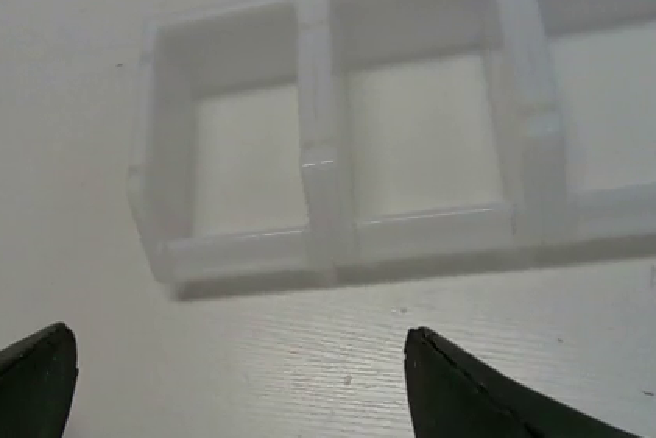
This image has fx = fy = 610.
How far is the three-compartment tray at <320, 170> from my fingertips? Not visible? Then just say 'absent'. 22.3 centimeters
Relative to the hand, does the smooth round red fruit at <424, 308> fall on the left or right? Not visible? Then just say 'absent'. absent
